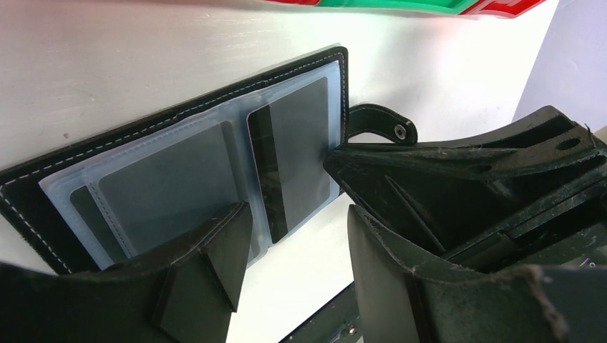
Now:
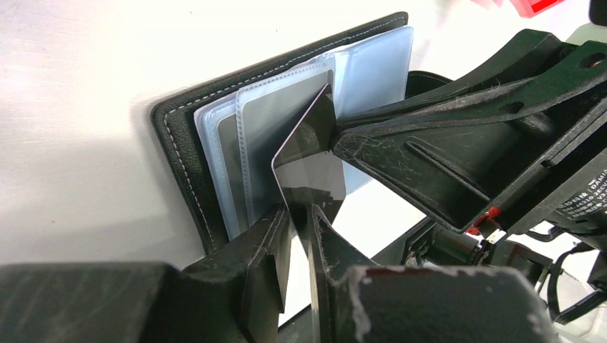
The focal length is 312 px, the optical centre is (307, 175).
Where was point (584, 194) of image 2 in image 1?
hidden
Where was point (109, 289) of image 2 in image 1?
on the gripper
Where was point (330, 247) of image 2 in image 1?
on the gripper
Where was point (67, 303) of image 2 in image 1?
on the gripper
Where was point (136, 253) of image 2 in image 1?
out of view
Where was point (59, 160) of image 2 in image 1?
out of view
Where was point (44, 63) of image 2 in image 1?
out of view
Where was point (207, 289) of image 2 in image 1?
on the gripper
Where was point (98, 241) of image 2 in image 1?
out of view
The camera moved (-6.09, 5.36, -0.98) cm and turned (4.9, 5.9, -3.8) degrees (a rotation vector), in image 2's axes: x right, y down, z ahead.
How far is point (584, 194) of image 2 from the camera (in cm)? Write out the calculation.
Match in image 1: hidden, so can't triangulate
Depth by eye ≈ 15.3 cm
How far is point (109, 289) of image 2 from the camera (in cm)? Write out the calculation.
Match in image 1: it moves with the camera, so can't triangulate
Depth by eye ≈ 3.2 cm
